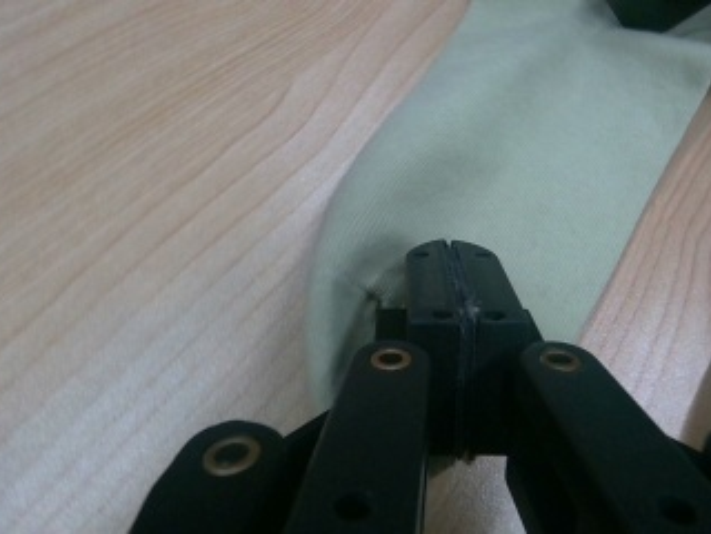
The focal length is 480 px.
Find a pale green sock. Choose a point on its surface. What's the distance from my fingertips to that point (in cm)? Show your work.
Where the fingertips would meet: pixel (446, 295), depth ~ 11.2 cm
Pale green sock: pixel (512, 161), depth ~ 11.6 cm
Forward = object depth - fingertip depth = 11.6 - 11.2 = 0.4 cm
Right of the fingertips ~ 1.6 cm
Down from the fingertips ~ -3.2 cm
Distance = sqrt(forward**2 + right**2 + down**2) = sqrt(0.4**2 + 1.6**2 + (-3.2)**2) = 3.6 cm
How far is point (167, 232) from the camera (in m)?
0.117
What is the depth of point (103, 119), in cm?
13.0
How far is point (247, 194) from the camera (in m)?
0.123
